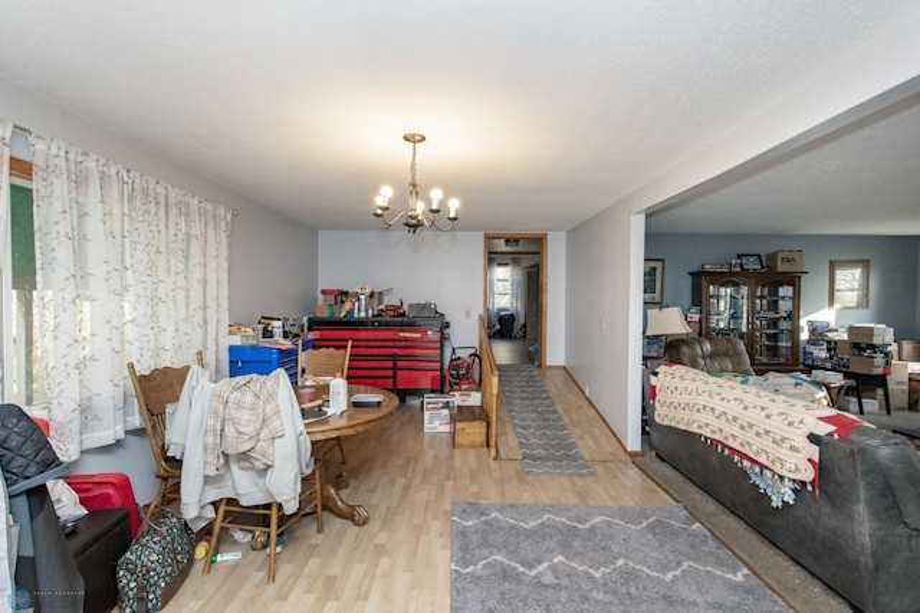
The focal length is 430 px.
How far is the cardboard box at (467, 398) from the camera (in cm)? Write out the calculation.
Opposite edges: (448, 393), (481, 394)
True span ≈ 36.8 cm
Apparent span = √((481 − 448)² + (394 − 393)²) = 33 px
Depth = focal length × true span / apparent span = 430 × 36.8 / 33 = 479.5 cm
